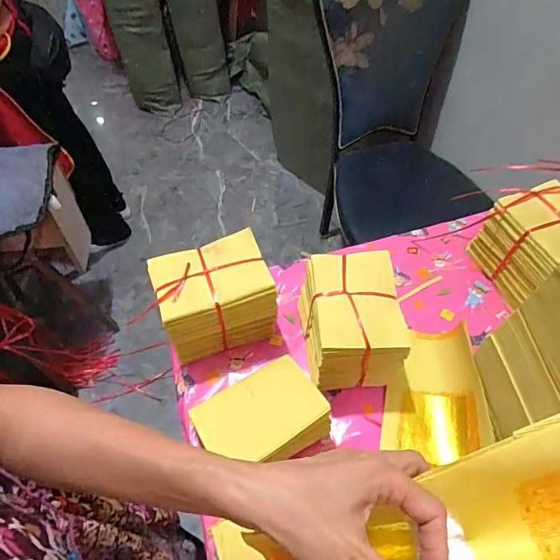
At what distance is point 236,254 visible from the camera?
632mm

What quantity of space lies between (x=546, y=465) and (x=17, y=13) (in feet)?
5.27

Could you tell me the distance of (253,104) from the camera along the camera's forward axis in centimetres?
222.0

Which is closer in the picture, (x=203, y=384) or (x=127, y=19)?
(x=203, y=384)

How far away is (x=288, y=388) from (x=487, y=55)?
143.9 centimetres

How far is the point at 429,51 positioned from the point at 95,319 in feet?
4.54

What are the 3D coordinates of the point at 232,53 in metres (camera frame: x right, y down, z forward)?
(-0.257, -1.210, 2.291)

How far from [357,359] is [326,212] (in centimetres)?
122.3

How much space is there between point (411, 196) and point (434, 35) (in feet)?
1.71

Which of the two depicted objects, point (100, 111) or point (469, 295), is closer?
point (469, 295)

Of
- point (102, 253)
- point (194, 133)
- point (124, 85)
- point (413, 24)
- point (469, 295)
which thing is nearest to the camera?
point (469, 295)

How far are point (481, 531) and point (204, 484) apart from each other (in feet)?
0.63

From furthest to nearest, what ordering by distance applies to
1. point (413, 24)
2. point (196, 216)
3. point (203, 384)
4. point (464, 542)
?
point (196, 216), point (413, 24), point (203, 384), point (464, 542)

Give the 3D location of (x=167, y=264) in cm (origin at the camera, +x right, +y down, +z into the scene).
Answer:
(-16.5, -2.3, 62.9)

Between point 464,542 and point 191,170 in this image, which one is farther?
point 191,170

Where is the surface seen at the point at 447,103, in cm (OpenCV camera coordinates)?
(67.1, -70.4, 170.9)

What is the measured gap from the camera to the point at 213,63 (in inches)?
89.10

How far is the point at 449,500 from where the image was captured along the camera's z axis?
283 mm

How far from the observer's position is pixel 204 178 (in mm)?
2010

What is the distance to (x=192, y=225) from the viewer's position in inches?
74.47

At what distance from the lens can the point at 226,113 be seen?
7.244 ft

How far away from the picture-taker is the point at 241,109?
7.158 feet

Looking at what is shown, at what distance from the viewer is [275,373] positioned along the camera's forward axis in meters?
0.60
